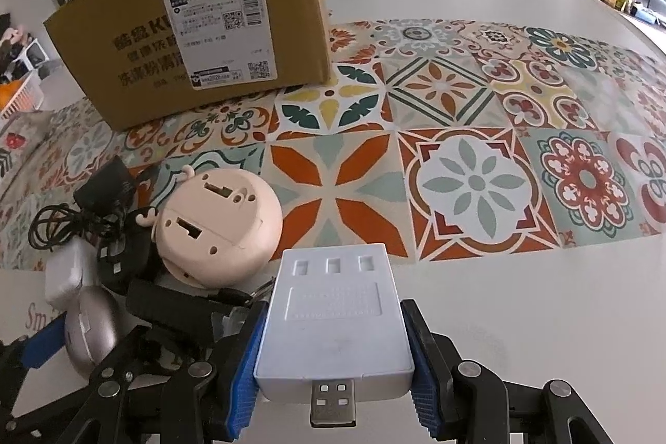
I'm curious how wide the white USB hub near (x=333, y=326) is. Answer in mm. 46 mm or so.
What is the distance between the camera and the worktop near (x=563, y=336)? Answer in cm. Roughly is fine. Close to 13 cm.
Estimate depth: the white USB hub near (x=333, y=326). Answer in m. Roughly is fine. It's 0.10 m away.
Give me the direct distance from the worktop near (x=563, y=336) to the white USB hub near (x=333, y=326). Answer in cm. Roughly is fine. ~13 cm
